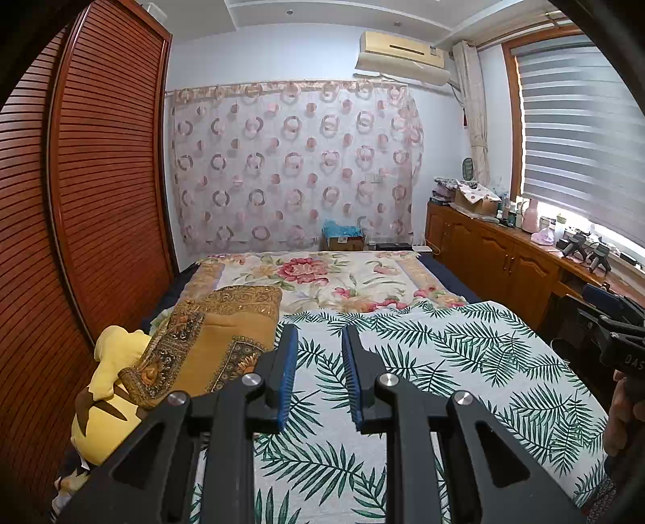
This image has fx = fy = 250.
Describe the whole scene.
This is a bedroom with a bed covered in floral and leaf-print bedding, with a mustard patterned cloth and a yellow plush toy on its left side. A reddish-brown louvered wardrobe stands on the left, and a wooden cabinet topped with assorted items runs below a window with blinds on the right. A wall-mounted air conditioner hangs above a patterned curtain at the back, and black gripper jaws reach in from the bottom.
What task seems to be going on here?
It looks like grippers are about to handle or fold the cloth on the bed, though nothing is being held yet.
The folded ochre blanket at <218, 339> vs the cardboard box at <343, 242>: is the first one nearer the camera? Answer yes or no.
yes
